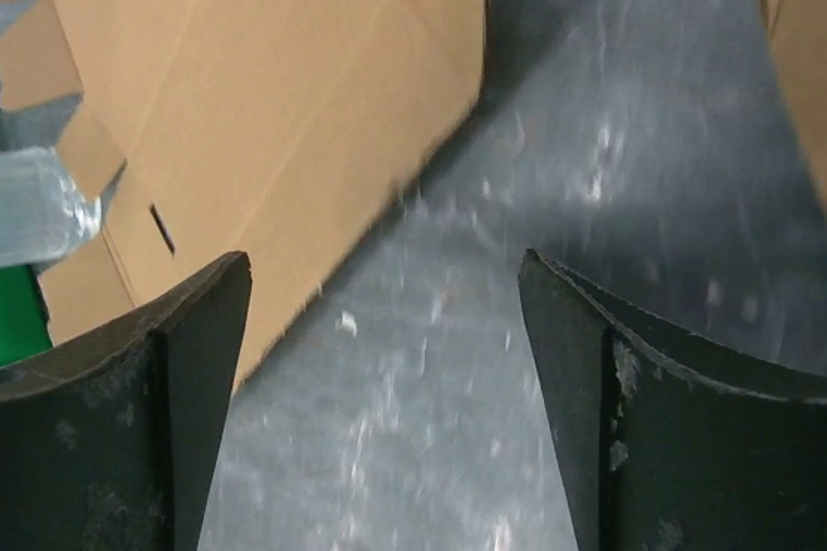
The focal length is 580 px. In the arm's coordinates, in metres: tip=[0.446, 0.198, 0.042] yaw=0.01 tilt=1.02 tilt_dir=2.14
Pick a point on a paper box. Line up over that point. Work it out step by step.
Paper box: at (246, 30)
Where the gripper would land: (448, 250)
Offset right in the image ~ -0.093 m
Offset up in the image ~ 0.076 m
Image right, in the arm's axes = (cos(yaw), sin(yaw)) = (cos(0.01), sin(0.01)) = (1.000, 0.010)
Image up, in the arm's axes = (-sin(yaw), cos(yaw)) = (-0.010, 1.000)
Move = offset right * image right + offset up * image up = -0.093 * (1.000, 0.010) + 0.076 * (-0.010, 1.000) = (-0.094, 0.075) m
Target = tip + move = (0.446, 0.198) + (-0.094, 0.075) = (0.352, 0.273) m
Distance to move = sqrt((-0.094)**2 + 0.075**2) = 0.120 m
Lined up before the move (within 0.02 m)? 0.120 >= 0.02, so no
